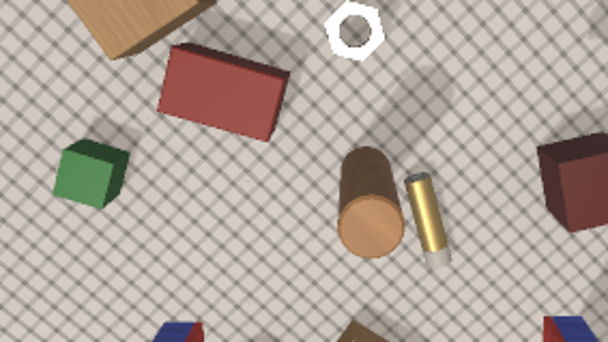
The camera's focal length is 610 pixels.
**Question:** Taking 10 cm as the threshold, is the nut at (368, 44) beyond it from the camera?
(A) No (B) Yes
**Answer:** B

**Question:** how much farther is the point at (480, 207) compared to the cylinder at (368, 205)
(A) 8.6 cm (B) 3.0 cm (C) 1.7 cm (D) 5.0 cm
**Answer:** A

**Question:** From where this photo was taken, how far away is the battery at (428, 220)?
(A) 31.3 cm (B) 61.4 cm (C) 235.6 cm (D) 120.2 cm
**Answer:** A

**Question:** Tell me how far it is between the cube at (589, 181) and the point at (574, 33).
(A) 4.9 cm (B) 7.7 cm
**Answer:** B

